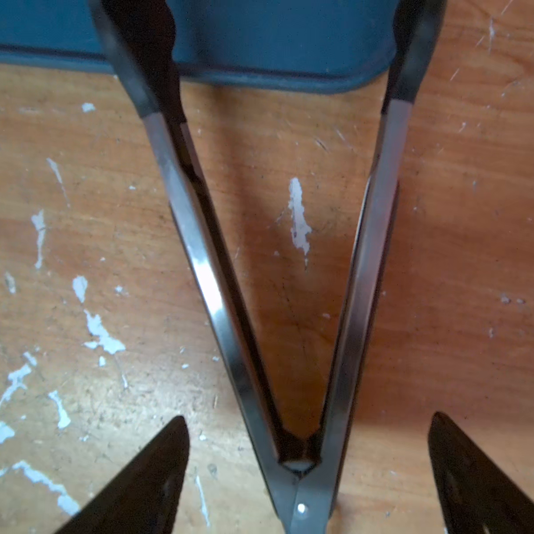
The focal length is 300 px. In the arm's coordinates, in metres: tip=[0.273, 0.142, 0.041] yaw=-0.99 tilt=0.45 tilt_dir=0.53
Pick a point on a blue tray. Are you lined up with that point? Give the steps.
Blue tray: pixel (315, 47)
Where the gripper would land: (310, 389)
Gap right in the image ≈ 0.001 m
Gap up in the image ≈ 0.129 m
Image right, in the arm's axes = (cos(yaw), sin(yaw)) = (cos(-0.99), sin(-0.99)) = (0.549, -0.836)
Image up, in the arm's axes = (-sin(yaw), cos(yaw)) = (0.836, 0.549)
Move = gap right × image right + gap up × image up = 0.001 × (0.549, -0.836) + 0.129 × (0.836, 0.549) = (0.108, 0.070) m
New position = tip + move = (0.273, 0.142) + (0.108, 0.070) = (0.381, 0.212) m
Distance to move = √(0.108² + 0.070²) = 0.129 m
Lined up (within 0.02 m)? 0.129 ≥ 0.02, so no
